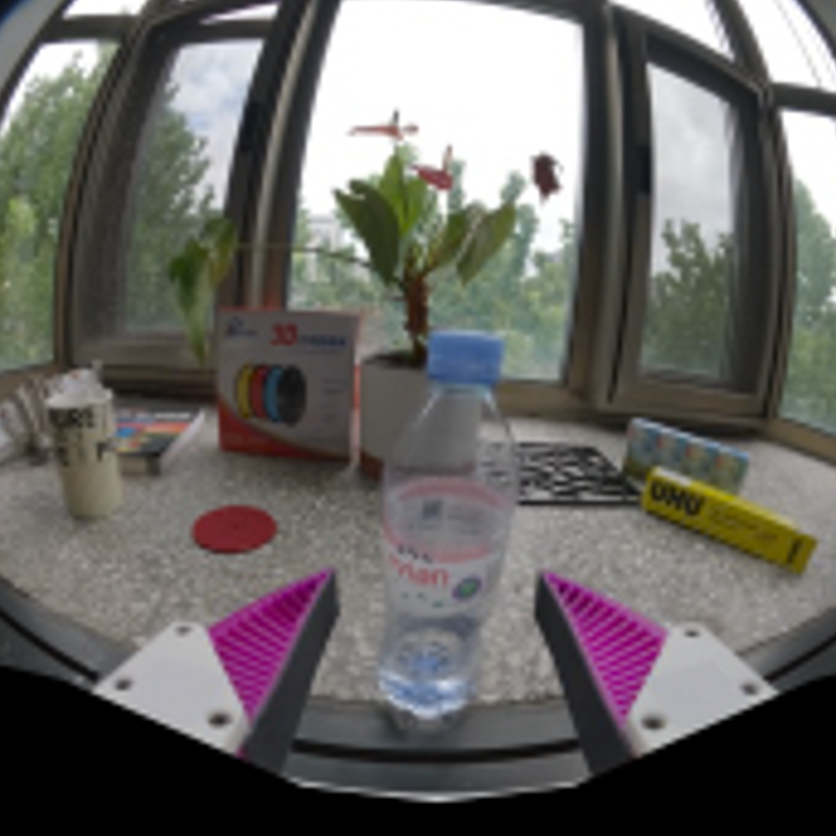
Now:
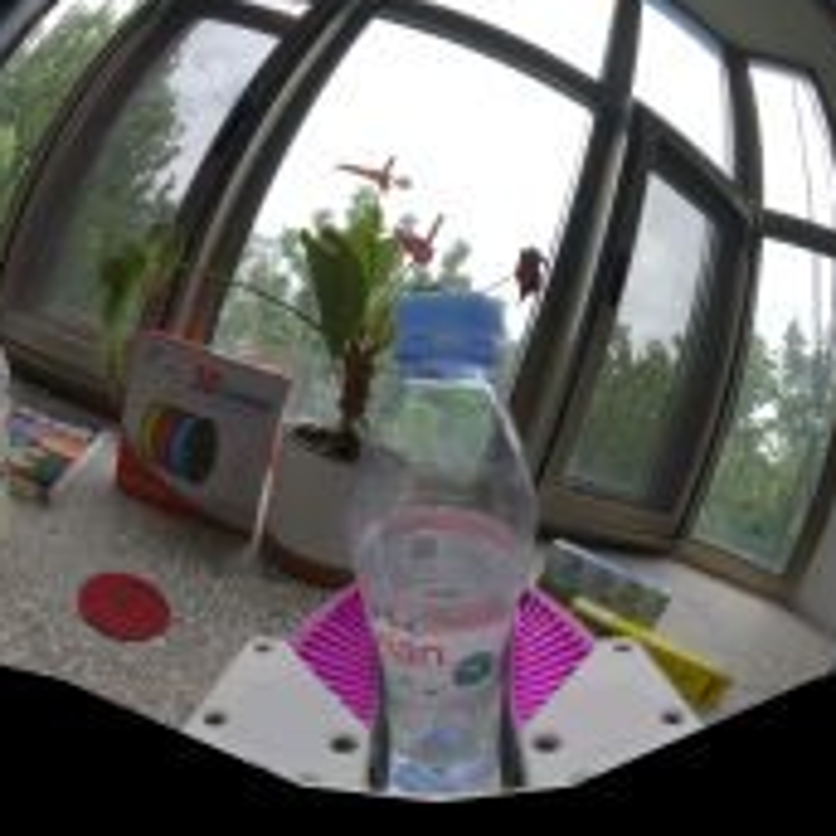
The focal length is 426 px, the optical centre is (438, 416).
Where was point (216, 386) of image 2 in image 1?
[294, 337]
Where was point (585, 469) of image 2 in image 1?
[660, 358]
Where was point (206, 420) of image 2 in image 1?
[292, 367]
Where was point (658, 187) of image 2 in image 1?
[661, 76]
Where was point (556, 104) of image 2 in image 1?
[539, 25]
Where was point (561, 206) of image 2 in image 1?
[578, 114]
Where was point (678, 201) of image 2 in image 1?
[686, 88]
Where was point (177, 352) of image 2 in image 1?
[255, 318]
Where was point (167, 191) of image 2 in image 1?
[209, 202]
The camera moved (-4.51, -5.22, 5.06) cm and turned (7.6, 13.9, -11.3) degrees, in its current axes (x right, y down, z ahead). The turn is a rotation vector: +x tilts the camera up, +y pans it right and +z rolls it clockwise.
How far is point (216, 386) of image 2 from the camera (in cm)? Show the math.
In image 1: (294, 337)
Lens distortion: too large to triangulate
Depth ≈ 44.5 cm
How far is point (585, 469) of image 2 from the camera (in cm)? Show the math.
In image 1: (660, 358)
Lens distortion: too large to triangulate
Depth ≈ 98.8 cm
